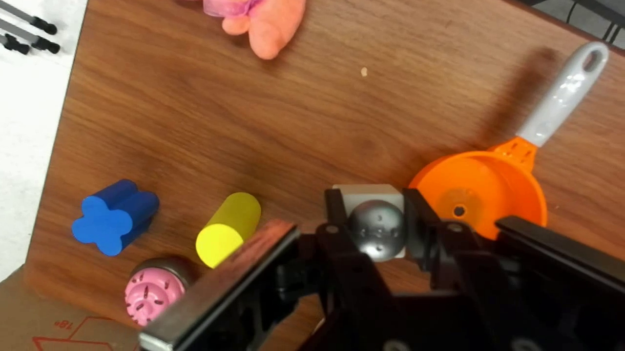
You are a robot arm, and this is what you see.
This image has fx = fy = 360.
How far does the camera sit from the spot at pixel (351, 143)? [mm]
254
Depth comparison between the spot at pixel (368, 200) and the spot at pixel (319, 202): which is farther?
spot at pixel (319, 202)
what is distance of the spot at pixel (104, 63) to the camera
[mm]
250
